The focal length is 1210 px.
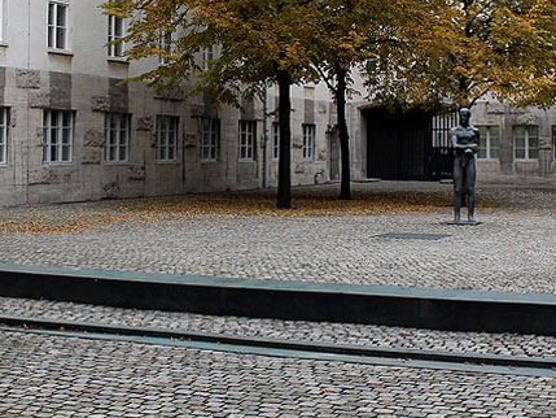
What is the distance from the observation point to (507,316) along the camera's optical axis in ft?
32.2

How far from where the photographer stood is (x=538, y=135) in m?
48.2

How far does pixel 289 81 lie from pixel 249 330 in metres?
19.0

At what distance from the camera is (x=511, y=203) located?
32.6 meters

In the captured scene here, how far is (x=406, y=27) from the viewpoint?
27451 millimetres

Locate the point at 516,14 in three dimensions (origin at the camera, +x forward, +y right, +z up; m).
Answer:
(31.47, 6.16, 5.01)

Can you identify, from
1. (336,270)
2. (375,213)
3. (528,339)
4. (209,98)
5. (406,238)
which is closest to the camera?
(528,339)

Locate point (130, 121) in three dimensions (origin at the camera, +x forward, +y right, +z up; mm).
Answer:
(32837, -4029, 2385)

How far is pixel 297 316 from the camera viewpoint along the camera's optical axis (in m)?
10.5

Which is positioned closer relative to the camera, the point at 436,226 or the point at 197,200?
the point at 436,226

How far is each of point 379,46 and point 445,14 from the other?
2231mm

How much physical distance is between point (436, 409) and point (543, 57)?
25250 millimetres

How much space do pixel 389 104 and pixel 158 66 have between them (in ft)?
21.9

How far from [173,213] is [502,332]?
16.4 meters

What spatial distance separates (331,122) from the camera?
47934 mm

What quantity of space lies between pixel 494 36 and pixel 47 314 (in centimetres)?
2172

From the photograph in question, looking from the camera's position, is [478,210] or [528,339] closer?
[528,339]

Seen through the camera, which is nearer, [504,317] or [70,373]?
[70,373]

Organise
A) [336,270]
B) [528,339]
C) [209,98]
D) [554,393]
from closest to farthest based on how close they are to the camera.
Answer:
[554,393] < [528,339] < [336,270] < [209,98]

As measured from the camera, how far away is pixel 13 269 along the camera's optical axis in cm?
1195

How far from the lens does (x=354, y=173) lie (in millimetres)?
51104

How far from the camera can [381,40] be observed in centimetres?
2823

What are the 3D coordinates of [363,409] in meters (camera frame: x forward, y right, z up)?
(7.07, 0.49, -1.16)
